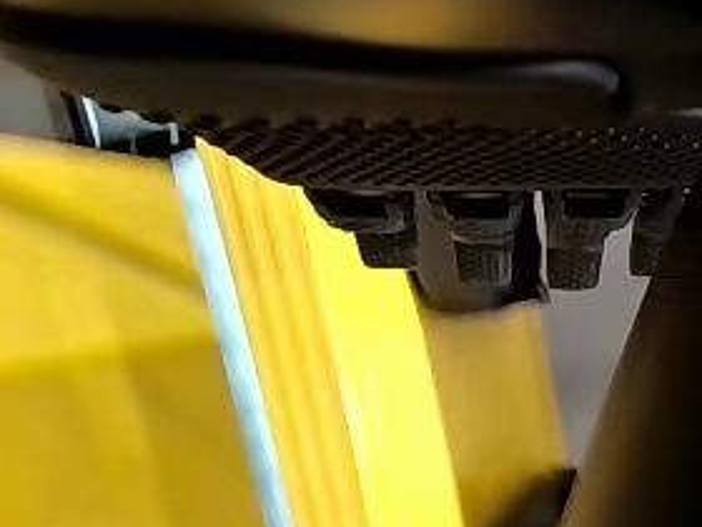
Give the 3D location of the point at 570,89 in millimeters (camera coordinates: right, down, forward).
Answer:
(18, -14, 62)

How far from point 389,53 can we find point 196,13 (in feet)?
0.048

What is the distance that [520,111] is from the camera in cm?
6.7

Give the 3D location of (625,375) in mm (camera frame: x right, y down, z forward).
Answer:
(26, 10, 68)

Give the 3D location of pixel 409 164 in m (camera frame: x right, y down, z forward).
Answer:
(0.007, -0.011, 0.087)

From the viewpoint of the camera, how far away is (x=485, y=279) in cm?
13.1

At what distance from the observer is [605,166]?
78mm

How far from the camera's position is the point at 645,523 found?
6.3 centimetres

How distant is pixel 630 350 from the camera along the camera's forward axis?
0.220ft

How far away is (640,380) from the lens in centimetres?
6.4

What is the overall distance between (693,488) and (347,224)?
0.075 meters

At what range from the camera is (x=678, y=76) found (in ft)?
0.191

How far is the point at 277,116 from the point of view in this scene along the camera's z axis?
0.076m

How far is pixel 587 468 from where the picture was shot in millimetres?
73
